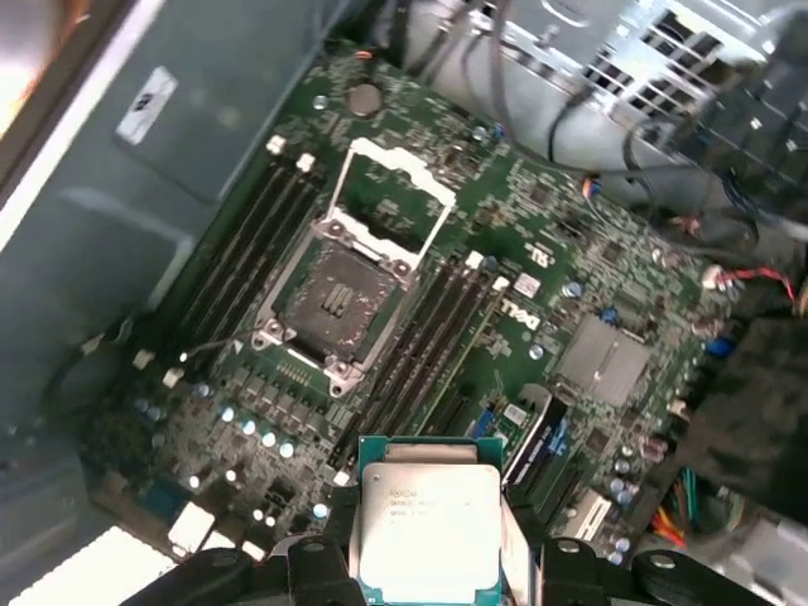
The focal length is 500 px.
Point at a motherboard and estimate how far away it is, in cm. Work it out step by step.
Position in the image: (392, 278)
Edge pixels: (198, 247), (642, 531)
Size in pixels = √((642 − 198)² + (531 − 247)²) = 527 px
Real size ≈ 31.2 cm
Depth = focal length × real size / size in pixels = 500 × 31.2 / 527 = 29.6 cm
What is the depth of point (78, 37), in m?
0.156
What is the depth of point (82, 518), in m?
0.244
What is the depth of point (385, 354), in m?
0.305
